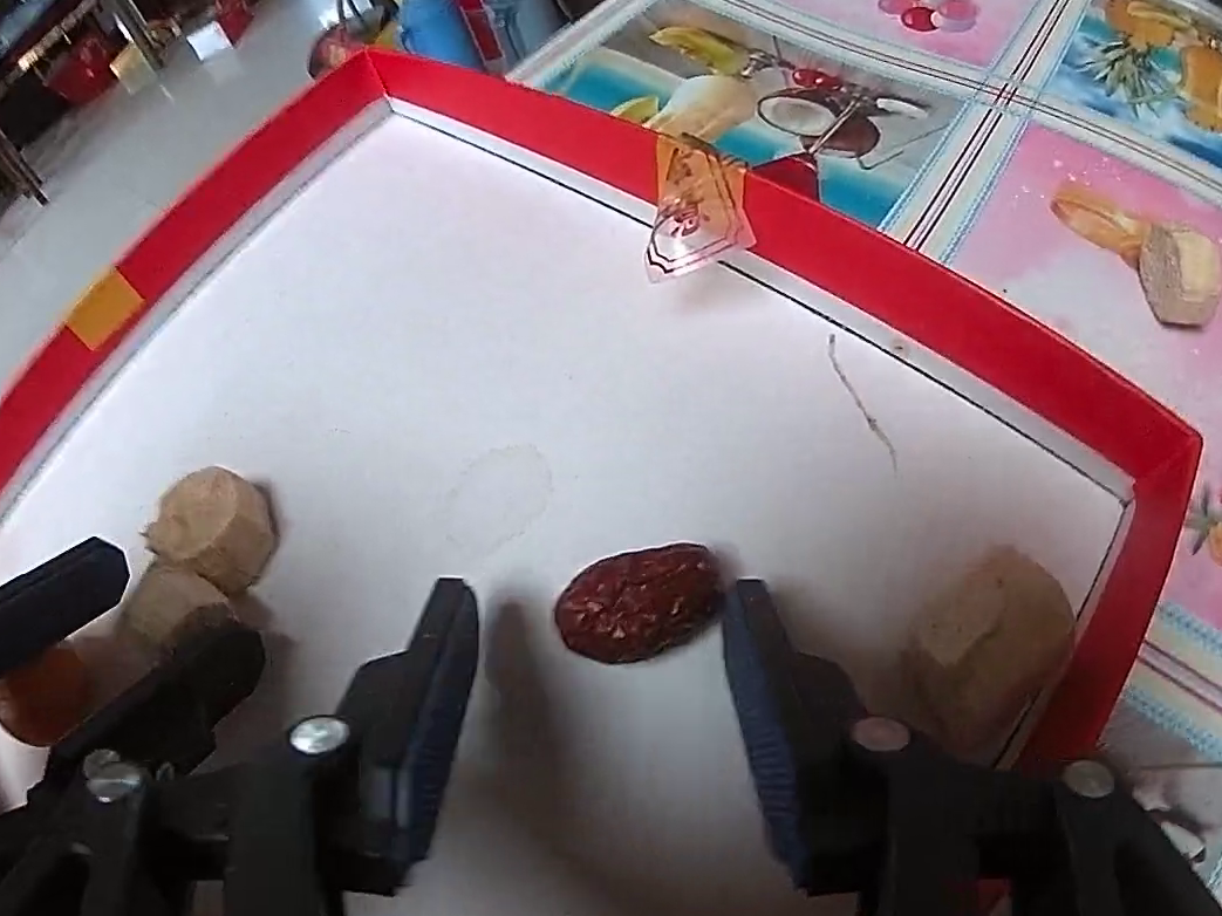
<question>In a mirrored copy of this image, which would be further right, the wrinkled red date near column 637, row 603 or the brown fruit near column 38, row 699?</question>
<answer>The brown fruit</answer>
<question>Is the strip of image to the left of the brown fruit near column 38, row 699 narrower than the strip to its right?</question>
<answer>Yes</answer>
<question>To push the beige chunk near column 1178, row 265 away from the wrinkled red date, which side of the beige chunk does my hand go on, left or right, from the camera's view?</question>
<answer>Left</answer>
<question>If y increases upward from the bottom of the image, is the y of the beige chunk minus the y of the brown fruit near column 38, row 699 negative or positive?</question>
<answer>Positive</answer>
